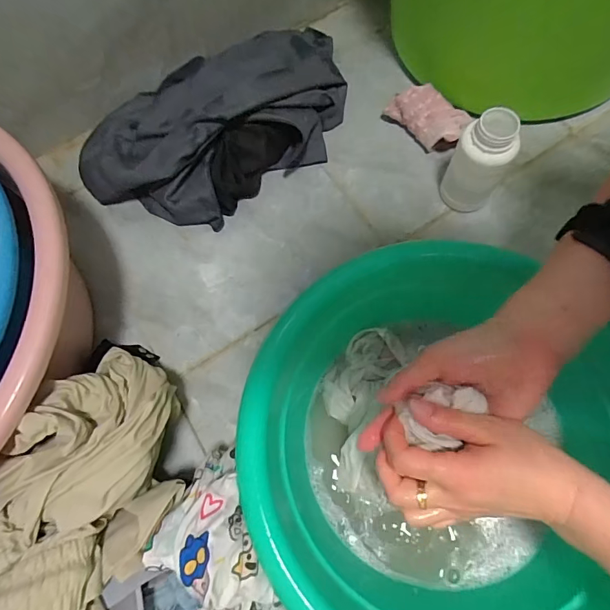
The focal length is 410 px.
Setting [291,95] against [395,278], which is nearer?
[395,278]

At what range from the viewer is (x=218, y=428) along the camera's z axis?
1.435 feet

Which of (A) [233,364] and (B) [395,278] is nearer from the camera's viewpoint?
(B) [395,278]

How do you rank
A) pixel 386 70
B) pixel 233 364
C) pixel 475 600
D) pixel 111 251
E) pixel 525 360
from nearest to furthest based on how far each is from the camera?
pixel 525 360
pixel 475 600
pixel 233 364
pixel 111 251
pixel 386 70

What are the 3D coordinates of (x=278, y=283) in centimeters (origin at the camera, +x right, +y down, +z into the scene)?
(-3.2, -2.6, 49.2)

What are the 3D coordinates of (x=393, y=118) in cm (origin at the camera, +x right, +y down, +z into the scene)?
(12.3, -25.8, 56.9)

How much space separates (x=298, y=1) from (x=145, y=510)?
852mm

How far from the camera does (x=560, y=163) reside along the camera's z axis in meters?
0.542

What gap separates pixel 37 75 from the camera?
507 mm

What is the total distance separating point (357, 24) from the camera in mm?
642

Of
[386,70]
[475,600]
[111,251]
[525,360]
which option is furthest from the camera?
[386,70]

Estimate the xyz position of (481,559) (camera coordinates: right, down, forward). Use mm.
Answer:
(158, 227, 368)

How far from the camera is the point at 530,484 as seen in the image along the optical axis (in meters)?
0.250

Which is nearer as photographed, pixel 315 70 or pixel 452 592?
pixel 452 592

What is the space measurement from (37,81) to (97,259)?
0.232 m

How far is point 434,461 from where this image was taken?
266mm

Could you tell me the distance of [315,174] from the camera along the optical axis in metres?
0.547

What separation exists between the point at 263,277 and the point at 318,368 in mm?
133

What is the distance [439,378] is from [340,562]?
0.623ft

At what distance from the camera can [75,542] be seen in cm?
29.8

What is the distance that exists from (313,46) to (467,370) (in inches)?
20.43

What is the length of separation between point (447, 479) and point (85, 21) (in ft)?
2.016

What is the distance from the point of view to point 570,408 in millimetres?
370
